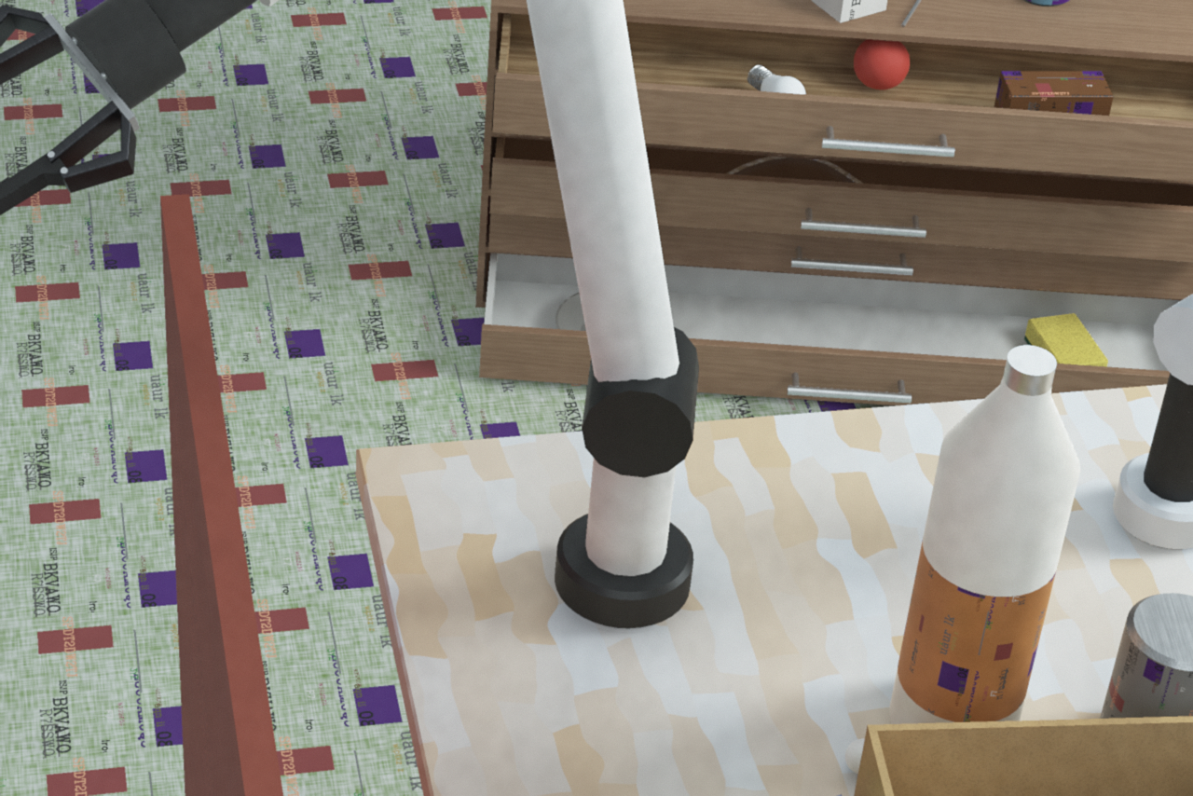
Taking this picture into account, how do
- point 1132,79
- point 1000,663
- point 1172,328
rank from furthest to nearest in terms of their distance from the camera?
1. point 1132,79
2. point 1172,328
3. point 1000,663

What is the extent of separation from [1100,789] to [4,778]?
4.169ft

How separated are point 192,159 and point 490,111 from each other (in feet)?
1.865

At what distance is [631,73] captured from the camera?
160.5 centimetres

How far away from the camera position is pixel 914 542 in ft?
6.334

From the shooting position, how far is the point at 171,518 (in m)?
2.913

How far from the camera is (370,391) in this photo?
311.5 cm

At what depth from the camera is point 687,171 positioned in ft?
10.094

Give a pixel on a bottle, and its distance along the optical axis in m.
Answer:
(988, 554), 1.638 m

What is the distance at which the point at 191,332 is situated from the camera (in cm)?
168.8

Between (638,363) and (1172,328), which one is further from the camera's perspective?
(1172,328)

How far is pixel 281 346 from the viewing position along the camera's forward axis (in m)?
3.171

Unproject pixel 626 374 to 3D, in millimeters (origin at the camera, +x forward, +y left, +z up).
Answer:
(1717, -20, 16)

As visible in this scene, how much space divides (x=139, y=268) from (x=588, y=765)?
1693mm

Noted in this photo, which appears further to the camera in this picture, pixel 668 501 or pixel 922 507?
pixel 922 507

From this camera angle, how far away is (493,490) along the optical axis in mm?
1943

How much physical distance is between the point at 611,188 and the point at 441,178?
1869 millimetres

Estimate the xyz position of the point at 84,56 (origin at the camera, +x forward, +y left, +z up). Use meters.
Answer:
(1.713, 0.336, 0.224)
